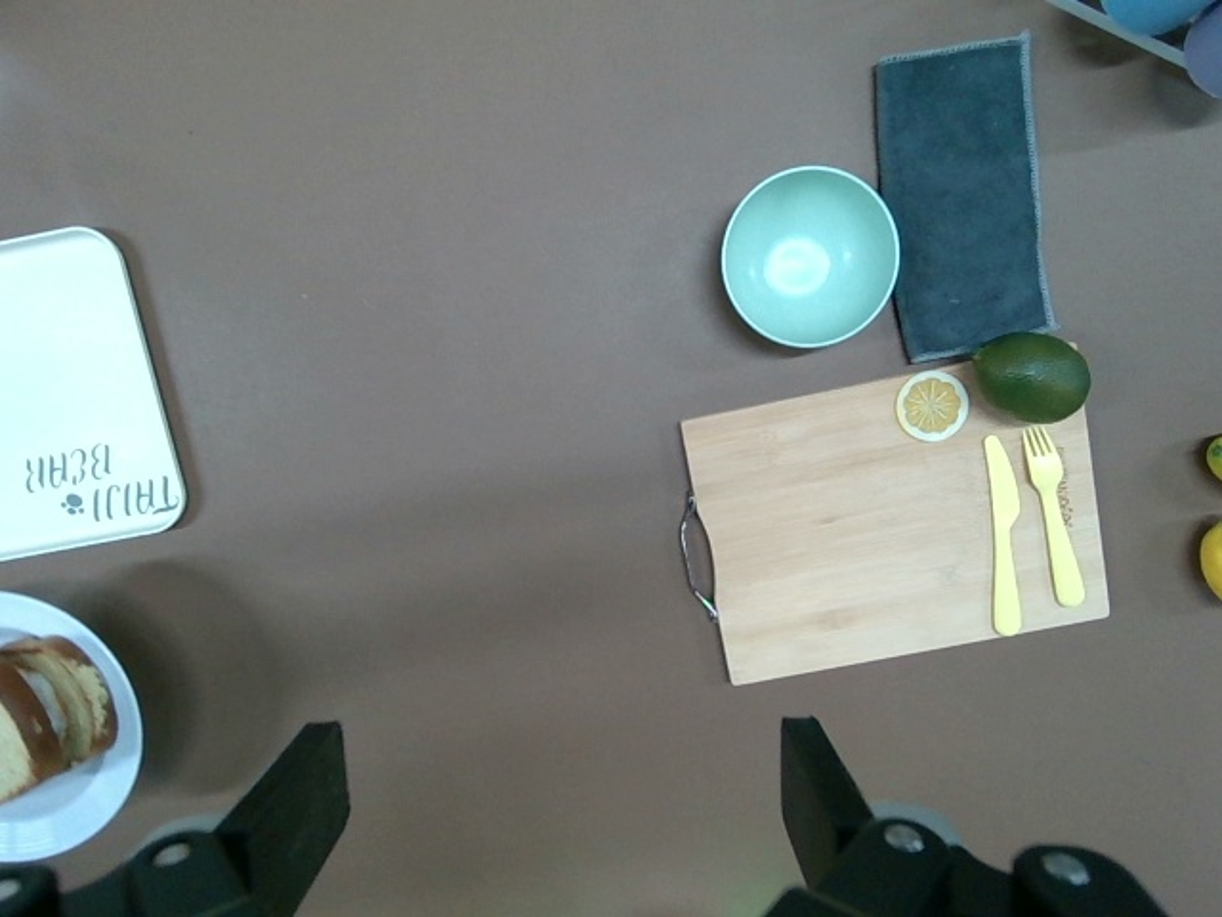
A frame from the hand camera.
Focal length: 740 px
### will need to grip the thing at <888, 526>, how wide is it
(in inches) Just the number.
12.8

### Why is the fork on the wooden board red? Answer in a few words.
It isn't red; it's yellow.

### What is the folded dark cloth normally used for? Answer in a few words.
Wiping or drying things

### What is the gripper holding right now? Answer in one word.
Nothing

